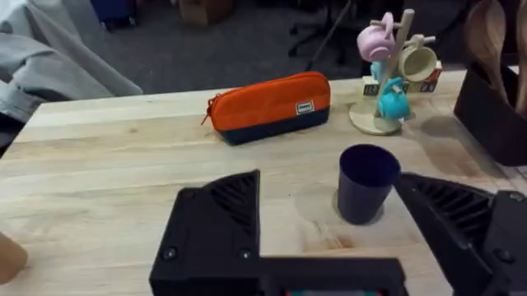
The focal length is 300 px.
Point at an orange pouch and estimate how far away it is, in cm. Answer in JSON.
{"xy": [275, 107], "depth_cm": 54.6}
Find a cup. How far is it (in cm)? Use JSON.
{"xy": [370, 167], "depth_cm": 42.5}
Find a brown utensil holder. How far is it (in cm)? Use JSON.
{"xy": [495, 123], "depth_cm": 44.9}
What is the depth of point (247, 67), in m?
2.675
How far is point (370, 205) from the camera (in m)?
0.391
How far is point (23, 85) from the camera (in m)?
0.863
